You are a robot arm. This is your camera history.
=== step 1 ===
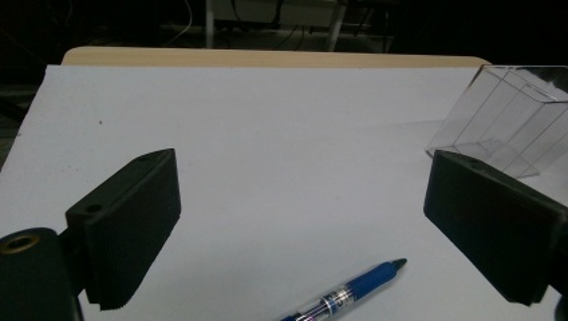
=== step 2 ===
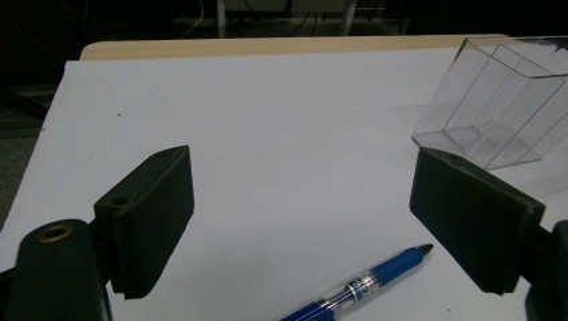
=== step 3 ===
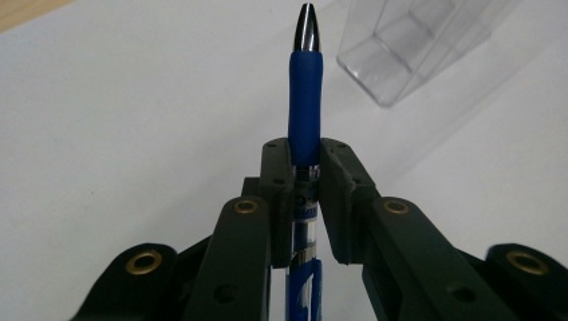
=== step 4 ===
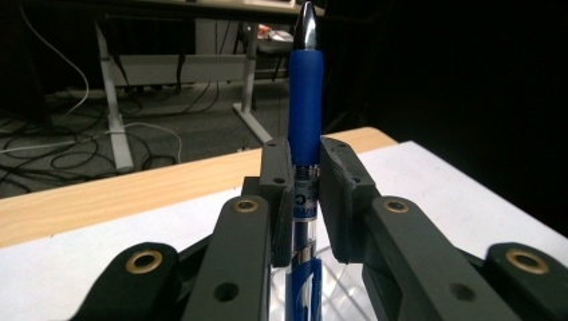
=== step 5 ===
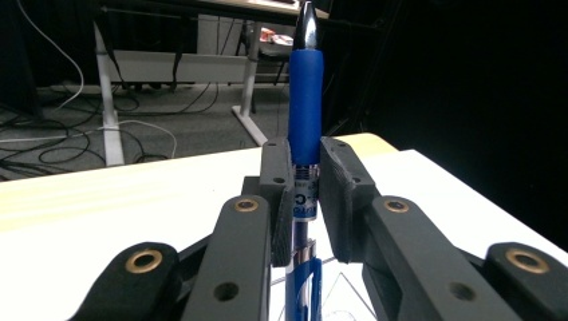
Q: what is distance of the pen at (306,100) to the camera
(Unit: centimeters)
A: 10.6cm.
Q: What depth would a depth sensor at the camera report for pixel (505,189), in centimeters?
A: 74.3cm.
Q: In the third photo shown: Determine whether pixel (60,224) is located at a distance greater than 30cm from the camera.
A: Nope.
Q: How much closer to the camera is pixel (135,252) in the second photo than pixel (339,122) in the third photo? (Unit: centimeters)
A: 14.1cm.
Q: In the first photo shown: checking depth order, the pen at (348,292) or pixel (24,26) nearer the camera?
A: The pen at (348,292).
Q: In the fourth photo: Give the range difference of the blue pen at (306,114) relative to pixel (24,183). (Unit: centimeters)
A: -107.6cm.
